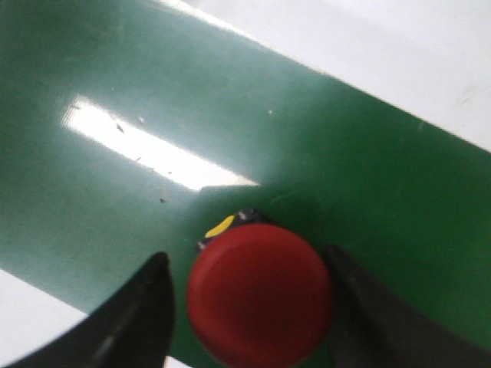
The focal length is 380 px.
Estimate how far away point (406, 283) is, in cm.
17.0
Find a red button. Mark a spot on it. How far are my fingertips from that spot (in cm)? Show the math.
Where the fingertips would meet: at (253, 278), depth ≈ 11.7 cm
Red button: at (259, 300), depth ≈ 9.7 cm
Ahead = object depth - fingertip depth = 9.7 - 11.7 = -2.0 cm
Right of the fingertips ≈ 0.1 cm
Down from the fingertips ≈ 0.0 cm
Distance = sqrt(ahead^2 + right^2 + down^2) = sqrt((-2.0)^2 + 0.1^2 + 0.0^2) = 2.0 cm
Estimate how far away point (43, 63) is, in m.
0.175
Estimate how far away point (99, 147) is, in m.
0.172
